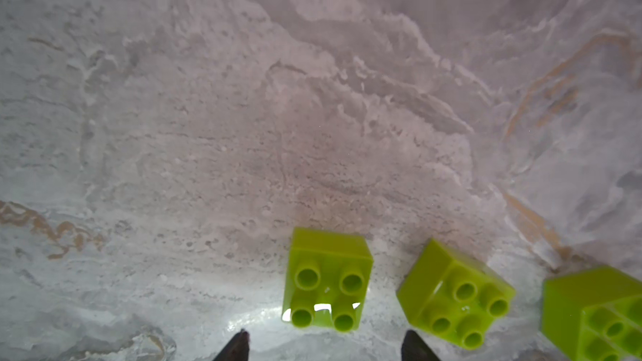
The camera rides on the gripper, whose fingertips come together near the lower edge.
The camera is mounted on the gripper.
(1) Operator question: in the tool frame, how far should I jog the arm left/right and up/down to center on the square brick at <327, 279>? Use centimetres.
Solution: right 0.1 centimetres, up 2.5 centimetres
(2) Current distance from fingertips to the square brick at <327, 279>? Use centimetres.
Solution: around 2.7 centimetres
